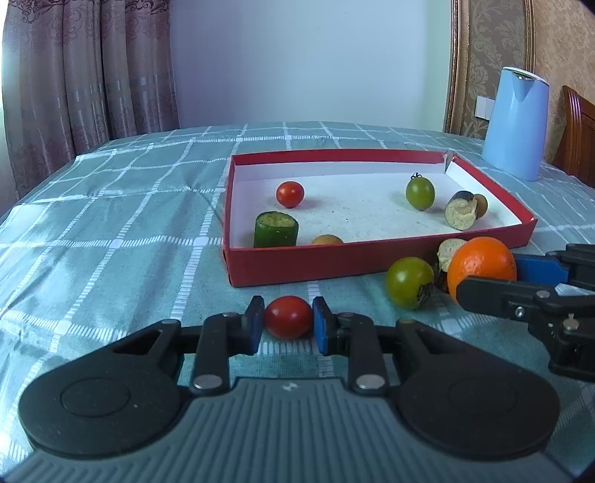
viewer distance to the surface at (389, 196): 30 centimetres
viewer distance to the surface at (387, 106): 102 centimetres
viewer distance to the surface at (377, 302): 18 centimetres
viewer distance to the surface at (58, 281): 18 centimetres
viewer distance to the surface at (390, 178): 34 centimetres
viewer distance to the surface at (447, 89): 88 centimetres
